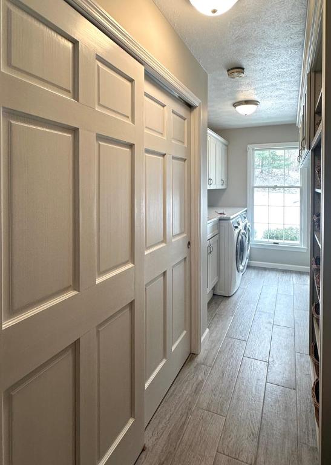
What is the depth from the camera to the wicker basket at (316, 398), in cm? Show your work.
Edges: (317, 378), (317, 424)
Actual size across the line of sight ≈ 27.7 cm
Size in the image = 424 - 378 = 46 px
Focal length ≈ 290 px
Distance from the camera = focal length * actual size / size in the image = 290 * 27.7 / 46 = 174.6 cm
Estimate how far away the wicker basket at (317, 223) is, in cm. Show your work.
Edges: (317, 212), (317, 231)
Actual size across the line of sight ≈ 13.5 cm
Size in the image = 231 - 212 = 19 px
Distance from the camera = focal length * actual size / size in the image = 290 * 13.5 / 19 = 206.1 cm
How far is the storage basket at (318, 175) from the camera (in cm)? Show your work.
Edges: (318, 165), (318, 185)
Actual size across the line of sight ≈ 13.7 cm
Size in the image = 185 - 165 = 20 px
Distance from the camera = focal length * actual size / size in the image = 290 * 13.7 / 20 = 198.7 cm
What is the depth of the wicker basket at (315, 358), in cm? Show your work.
Edges: (313, 342), (317, 377)
Actual size across the line of sight ≈ 26.6 cm
Size in the image = sqrt((317 - 313)^2 + (377 - 342)^2) = 35 px
Distance from the camera = focal length * actual size / size in the image = 290 * 26.6 / 35 = 220.4 cm
